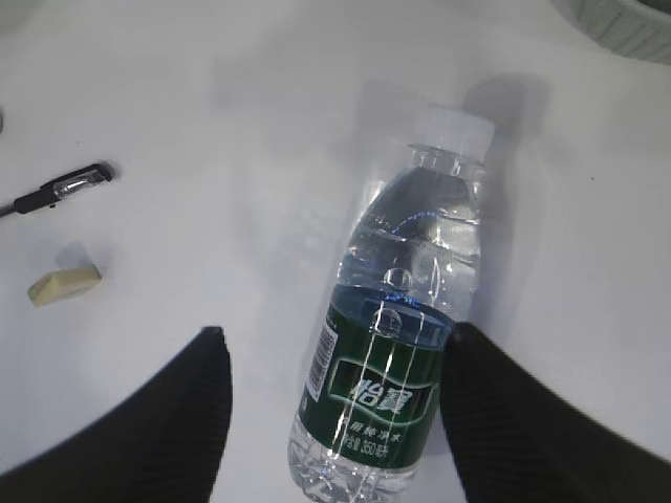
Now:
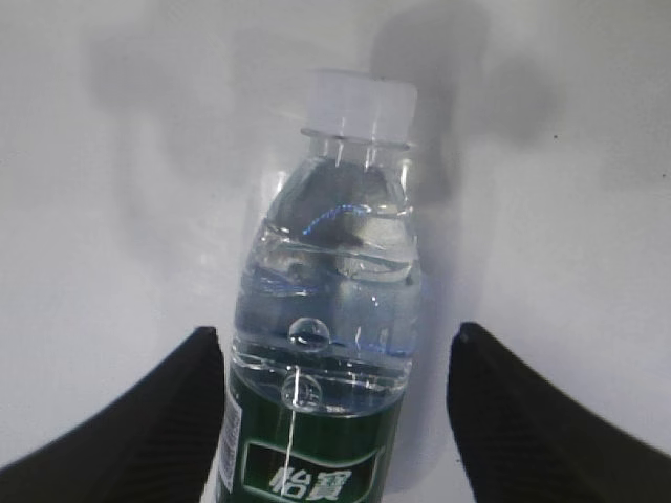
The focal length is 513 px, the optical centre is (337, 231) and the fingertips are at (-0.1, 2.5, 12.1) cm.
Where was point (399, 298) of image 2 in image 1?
[463, 275]
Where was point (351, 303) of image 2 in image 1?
[428, 273]
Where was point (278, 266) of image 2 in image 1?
[380, 233]
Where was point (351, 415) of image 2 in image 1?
[419, 347]
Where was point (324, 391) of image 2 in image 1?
[403, 324]
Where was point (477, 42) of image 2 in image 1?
[541, 103]
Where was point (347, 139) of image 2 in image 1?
[442, 151]
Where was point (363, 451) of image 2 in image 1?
[423, 379]
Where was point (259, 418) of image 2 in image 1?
[351, 341]
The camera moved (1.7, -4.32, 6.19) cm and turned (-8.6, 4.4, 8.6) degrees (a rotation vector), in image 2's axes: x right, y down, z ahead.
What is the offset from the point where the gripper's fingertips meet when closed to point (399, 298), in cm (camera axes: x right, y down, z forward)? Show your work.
In image 1: (463, 275)
Lens distortion: small
Without the rotation = (463, 275) rotated by (8.6, -4.4, -8.6) degrees = (421, 182)
Parallax in y = 182 - 298 = -116 px
Pixels from centre = 182 - 231 = -49 px
Depth = (focal length * move down - pixels from centre * move ahead) / parallax = (513 * (-4.32) - (-49) * 6.19) / (-116) = (-2216.16 - (-303.31)) / (-116) = -1912.85 / (-116) = 16.5 cm
Right of the camera = (x - centre x) * depth / focal length = (399 - 337) * 16.5 / 513 = 2.0 cm
Down from the camera = (y - centre y) * depth / focal length = (298 - 231) * 16.5 / 513 = 2.2 cm
Offset = (right, down, depth) - fingertips = (2.0, 2.2, 16.5) - (-0.1, 2.5, 12.1) = (2.1, -0.3, 4.4) cm
Between the fingers? no
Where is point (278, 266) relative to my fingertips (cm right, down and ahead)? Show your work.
In image 1: (380, 233)
Lens distortion: small
Without the rotation = (380, 233) rotated by (8.6, -4.4, -8.6) degrees = (335, 152)
Parallax in y = 152 - 266 = -114 px
Pixels from centre = 152 - 231 = -79 px
Depth = (focal length * move down - pixels from centre * move ahead) / parallax = (513 * (-4.32) - (-79) * 6.19) / (-114) = (-2216.16 - (-489.01)) / (-114) = -1727.15 / (-114) = 15.2 cm
Right of the camera = (x - centre x) * depth / focal length = (278 - 337) * 15.2 / 513 = -1.7 cm
Down from the camera = (y - centre y) * depth / focal length = (266 - 231) * 15.2 / 513 = 1.0 cm
Offset = (right, down, depth) - fingertips = (-1.7, 1.0, 15.2) - (-0.1, 2.5, 12.1) = (-1.6, -1.5, 3.1) cm
Between the fingers? no
